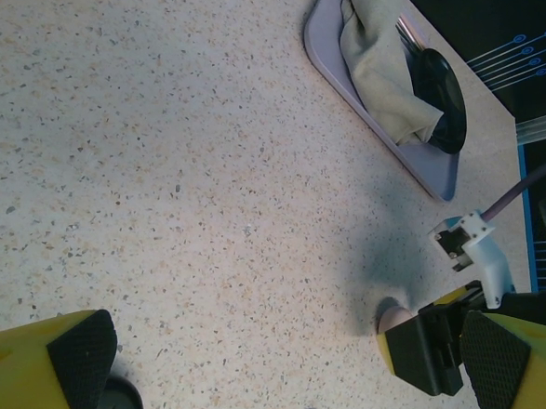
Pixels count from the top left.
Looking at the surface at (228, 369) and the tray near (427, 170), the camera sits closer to the surface at (228, 369).
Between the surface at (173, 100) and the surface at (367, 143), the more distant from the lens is the surface at (367, 143).
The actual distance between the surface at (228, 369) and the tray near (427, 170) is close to 36.1 cm.
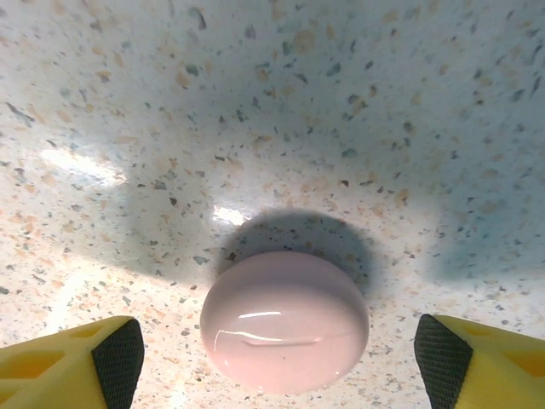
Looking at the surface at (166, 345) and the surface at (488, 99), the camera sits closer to the surface at (488, 99).
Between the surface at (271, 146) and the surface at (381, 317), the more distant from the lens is the surface at (381, 317).
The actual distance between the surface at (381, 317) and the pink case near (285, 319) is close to 4.2 cm.
